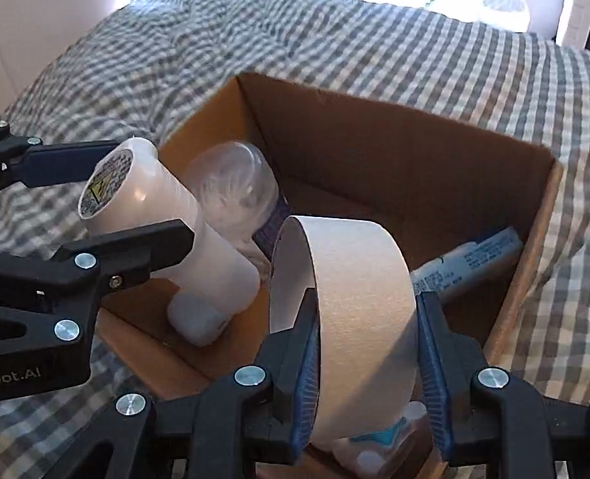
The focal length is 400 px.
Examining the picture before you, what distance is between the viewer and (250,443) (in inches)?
2.70

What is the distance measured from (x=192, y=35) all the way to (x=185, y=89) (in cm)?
16.0

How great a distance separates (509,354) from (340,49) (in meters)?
0.37

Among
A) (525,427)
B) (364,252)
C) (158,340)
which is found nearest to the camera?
(525,427)

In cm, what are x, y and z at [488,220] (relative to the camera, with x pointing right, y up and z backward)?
(11.9, 1.0, -22.4)

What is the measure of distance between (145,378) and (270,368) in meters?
0.10

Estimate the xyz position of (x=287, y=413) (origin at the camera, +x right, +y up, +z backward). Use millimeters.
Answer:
(-3, -34, -73)

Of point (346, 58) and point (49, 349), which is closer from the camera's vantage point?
point (49, 349)

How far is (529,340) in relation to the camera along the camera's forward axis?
0.706 ft

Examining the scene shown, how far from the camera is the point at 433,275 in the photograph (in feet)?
0.66

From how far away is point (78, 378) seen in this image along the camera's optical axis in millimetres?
98

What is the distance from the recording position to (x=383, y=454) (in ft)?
0.56

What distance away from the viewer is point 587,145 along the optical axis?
26.9 centimetres

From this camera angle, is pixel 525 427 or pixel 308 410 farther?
pixel 308 410

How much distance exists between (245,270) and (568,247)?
225 millimetres

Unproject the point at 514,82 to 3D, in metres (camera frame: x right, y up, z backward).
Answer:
(0.230, 0.166, -0.351)

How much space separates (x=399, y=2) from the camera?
1823 mm

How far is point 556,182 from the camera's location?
0.498ft

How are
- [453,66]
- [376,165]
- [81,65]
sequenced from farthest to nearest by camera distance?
[81,65]
[453,66]
[376,165]

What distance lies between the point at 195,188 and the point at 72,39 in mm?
772

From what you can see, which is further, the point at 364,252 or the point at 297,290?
the point at 297,290

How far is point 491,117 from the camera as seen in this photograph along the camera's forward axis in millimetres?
333

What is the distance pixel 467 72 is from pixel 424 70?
0.159 ft
